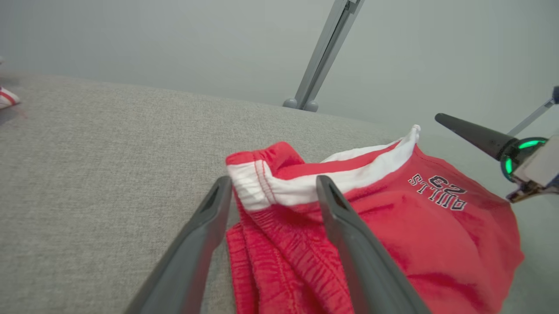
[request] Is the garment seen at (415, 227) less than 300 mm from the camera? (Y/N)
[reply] Y
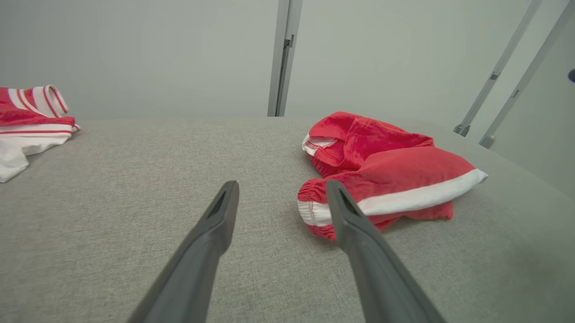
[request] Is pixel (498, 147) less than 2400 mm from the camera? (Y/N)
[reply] Y
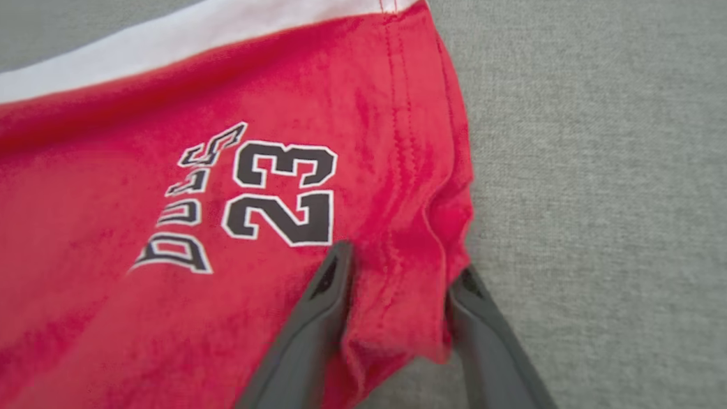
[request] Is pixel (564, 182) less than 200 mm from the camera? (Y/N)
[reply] Y
